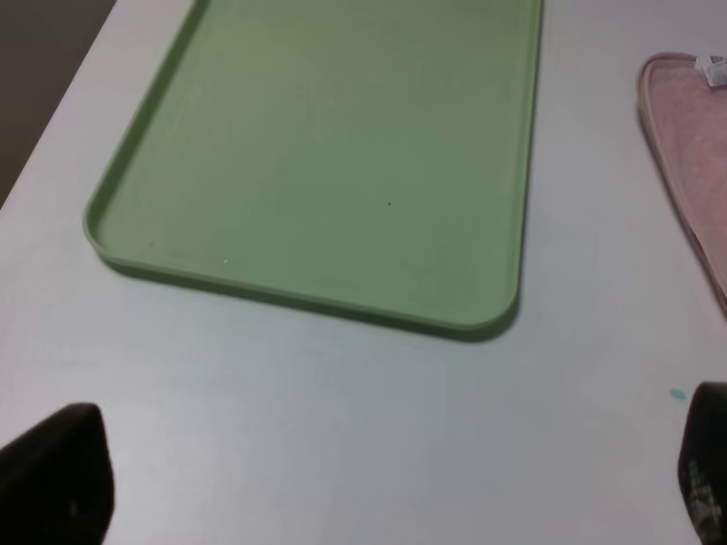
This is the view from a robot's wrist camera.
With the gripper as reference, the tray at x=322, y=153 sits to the left.
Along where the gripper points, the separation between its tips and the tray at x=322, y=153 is 34 centimetres.
